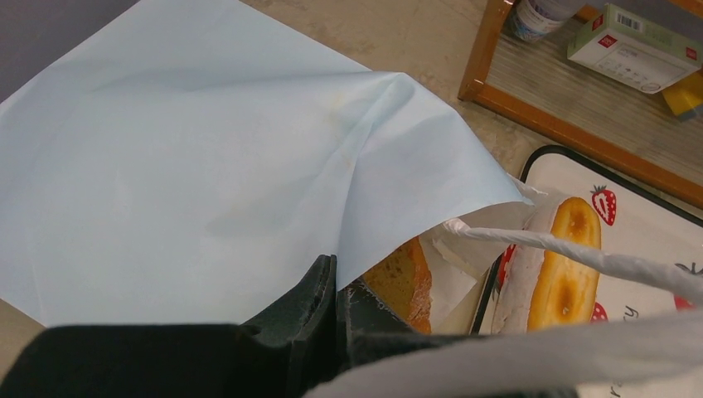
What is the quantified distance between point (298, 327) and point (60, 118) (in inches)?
10.89

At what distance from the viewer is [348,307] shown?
88mm

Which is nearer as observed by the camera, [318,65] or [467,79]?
[318,65]

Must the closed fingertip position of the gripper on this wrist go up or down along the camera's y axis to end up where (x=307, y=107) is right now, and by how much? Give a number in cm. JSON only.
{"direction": "up", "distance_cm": 8.6}

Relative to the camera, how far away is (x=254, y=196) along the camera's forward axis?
0.237 m

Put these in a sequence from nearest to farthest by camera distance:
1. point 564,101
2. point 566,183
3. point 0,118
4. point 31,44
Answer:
point 0,118 → point 31,44 → point 566,183 → point 564,101

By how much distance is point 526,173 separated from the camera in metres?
0.374

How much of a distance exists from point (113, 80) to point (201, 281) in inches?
6.42

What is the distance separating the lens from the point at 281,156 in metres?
0.236

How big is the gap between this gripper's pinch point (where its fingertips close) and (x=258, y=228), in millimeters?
103

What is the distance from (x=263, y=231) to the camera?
0.232m

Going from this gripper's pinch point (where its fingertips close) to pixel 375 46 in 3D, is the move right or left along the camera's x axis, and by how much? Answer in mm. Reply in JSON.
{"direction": "right", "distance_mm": 28}

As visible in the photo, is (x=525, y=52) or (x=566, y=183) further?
(x=525, y=52)

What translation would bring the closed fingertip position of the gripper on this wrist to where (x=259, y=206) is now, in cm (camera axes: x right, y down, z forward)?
(-5.6, -2.2, 8.7)

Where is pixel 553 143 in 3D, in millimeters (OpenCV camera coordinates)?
(220, -66, 396)

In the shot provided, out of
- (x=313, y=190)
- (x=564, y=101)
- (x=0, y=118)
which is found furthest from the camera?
(x=564, y=101)

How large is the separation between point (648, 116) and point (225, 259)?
50.2 centimetres

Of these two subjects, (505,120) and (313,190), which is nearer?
(313,190)

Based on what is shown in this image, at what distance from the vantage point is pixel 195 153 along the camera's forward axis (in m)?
0.244

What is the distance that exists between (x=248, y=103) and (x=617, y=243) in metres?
0.392

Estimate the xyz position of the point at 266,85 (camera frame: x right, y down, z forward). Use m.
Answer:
(-0.062, -0.081, 0.246)

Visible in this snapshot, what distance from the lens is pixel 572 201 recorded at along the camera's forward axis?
1.085ft

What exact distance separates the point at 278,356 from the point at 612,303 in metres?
0.421

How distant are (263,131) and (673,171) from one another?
18.58 inches

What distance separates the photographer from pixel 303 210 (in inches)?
8.86

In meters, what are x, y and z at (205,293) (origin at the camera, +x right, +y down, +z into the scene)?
(-0.100, 0.060, 0.234)

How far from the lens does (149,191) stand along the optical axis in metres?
0.243
